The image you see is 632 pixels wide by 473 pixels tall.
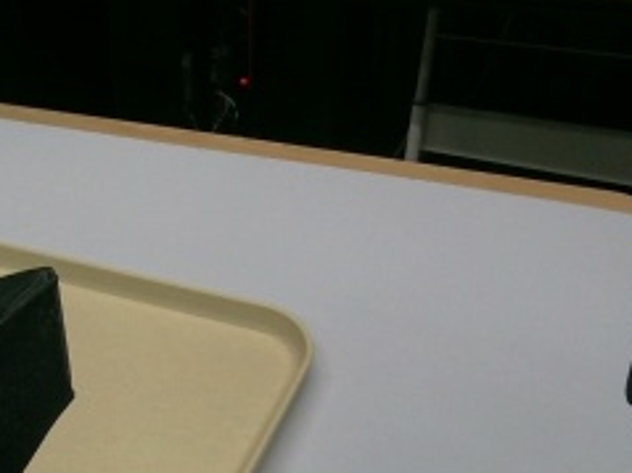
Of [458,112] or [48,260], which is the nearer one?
[48,260]

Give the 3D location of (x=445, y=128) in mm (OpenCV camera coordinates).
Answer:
(382, -320, 1737)

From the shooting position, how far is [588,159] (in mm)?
1634

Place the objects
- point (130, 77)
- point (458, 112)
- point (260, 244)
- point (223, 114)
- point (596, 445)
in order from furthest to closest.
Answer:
point (223, 114) → point (458, 112) → point (130, 77) → point (260, 244) → point (596, 445)

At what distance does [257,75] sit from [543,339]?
6.124 ft

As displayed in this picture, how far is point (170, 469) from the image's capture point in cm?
21.5

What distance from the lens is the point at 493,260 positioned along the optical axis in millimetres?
375

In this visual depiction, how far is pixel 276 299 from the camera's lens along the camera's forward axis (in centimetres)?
32.4

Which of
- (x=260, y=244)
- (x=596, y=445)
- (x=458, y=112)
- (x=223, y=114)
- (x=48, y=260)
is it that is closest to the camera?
(x=596, y=445)

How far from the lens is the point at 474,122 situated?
170.4 cm

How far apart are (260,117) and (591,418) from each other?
1884mm

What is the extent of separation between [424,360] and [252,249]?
140 millimetres

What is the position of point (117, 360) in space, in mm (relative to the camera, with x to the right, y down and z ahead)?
(-95, 60, 269)

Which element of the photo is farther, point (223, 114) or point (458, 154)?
point (223, 114)

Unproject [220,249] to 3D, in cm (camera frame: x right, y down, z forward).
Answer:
(-6.2, 0.9, 37.2)

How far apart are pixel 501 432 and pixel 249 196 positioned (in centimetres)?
26.3

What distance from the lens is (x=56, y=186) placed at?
447mm

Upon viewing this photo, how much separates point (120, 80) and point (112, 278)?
141.8 cm

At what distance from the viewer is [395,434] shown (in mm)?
241

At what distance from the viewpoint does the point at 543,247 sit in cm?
39.3

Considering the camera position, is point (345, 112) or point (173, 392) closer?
point (173, 392)

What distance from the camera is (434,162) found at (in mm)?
1787

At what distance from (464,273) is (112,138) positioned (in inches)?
14.23
